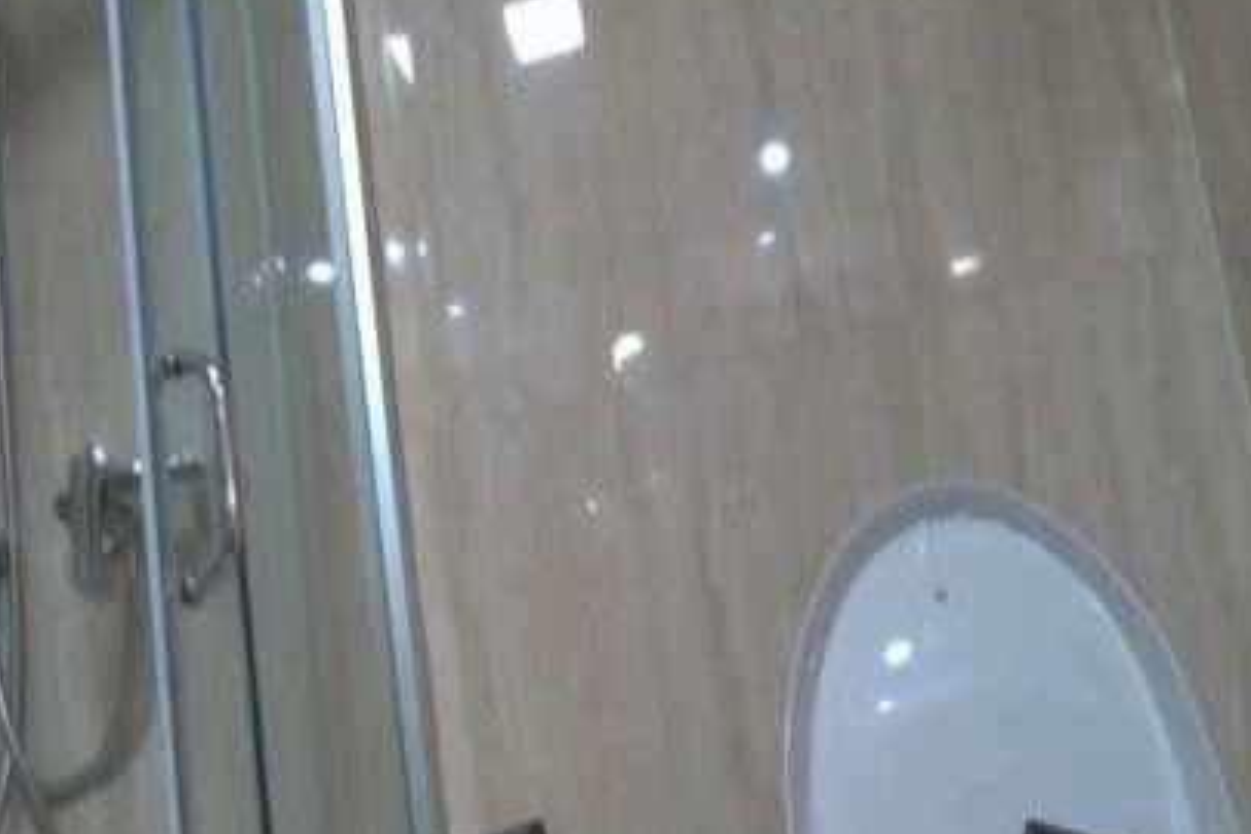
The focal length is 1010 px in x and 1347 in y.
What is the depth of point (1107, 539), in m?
1.247
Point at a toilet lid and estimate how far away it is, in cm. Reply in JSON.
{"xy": [983, 687], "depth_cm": 96.9}
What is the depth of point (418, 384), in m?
1.267
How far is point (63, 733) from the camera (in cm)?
119.1
